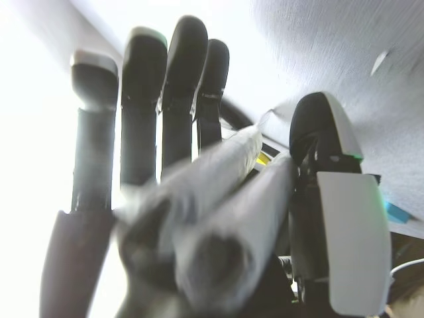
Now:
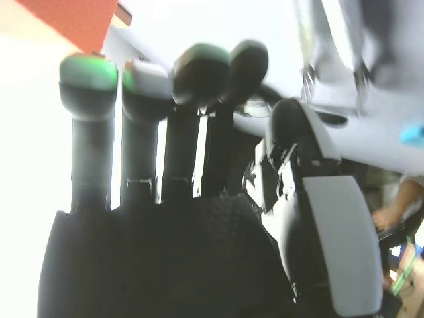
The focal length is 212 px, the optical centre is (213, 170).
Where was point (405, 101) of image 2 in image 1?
[394, 187]
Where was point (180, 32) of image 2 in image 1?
[150, 19]
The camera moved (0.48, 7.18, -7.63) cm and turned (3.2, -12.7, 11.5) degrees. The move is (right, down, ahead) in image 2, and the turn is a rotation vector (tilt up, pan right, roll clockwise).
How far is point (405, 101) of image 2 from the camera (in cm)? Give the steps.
Match in image 1: (394, 187)
Lens distortion: too large to triangulate
Depth: about 24.9 cm
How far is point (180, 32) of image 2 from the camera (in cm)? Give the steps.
Match in image 1: (150, 19)
Lens distortion: too large to triangulate
Depth: about 28.4 cm
